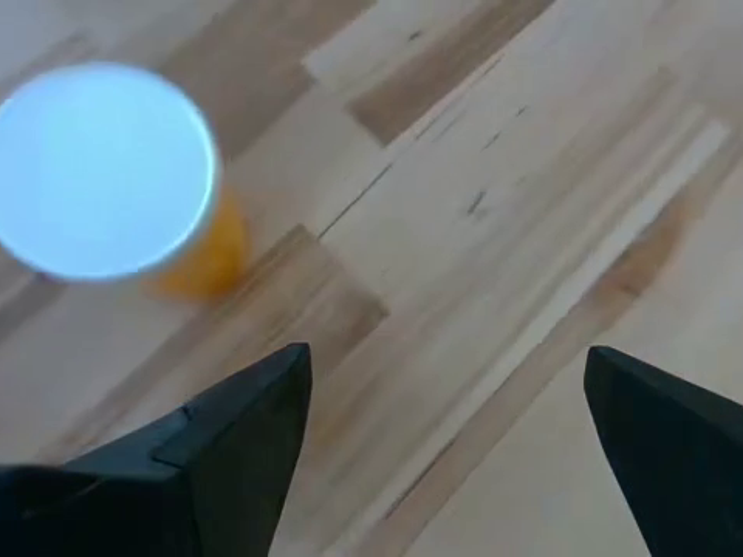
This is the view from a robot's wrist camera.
<question>Please tell me how far I should go up or down in the gripper's frame to center on the white cap located at (93, 172). Use centimetres.</question>
<answer>up: 4.2</answer>
<question>Find the left/right offset of the white cap located at (93, 172) relative to the tips of the gripper. Use centimetres.</question>
<answer>left: 7.5</answer>
<question>How deep is the white cap located at (93, 172) relative to the fingertips, in the gripper's pointing direction in centimetres? Just the number.</question>
<answer>0.6</answer>
